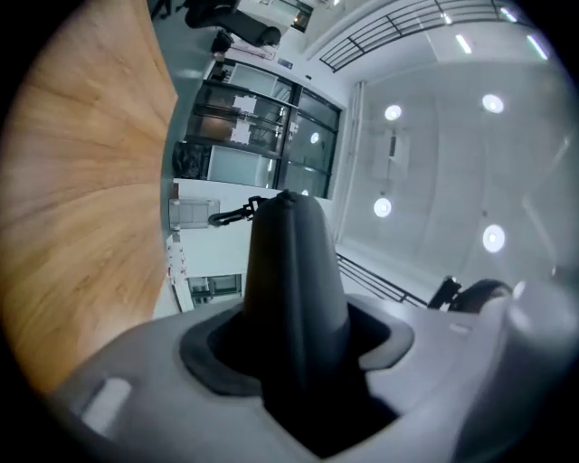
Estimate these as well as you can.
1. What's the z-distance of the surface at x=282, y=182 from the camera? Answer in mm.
3600 millimeters.
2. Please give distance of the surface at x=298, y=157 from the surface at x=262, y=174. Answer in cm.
That's roughly 116.7 centimeters.
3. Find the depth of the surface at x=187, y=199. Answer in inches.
About 91.0 inches.
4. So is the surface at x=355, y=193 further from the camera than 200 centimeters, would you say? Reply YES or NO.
YES
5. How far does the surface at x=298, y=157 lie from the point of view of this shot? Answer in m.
It's 3.633 meters away.
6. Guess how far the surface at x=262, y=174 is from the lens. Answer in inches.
133.1 inches.
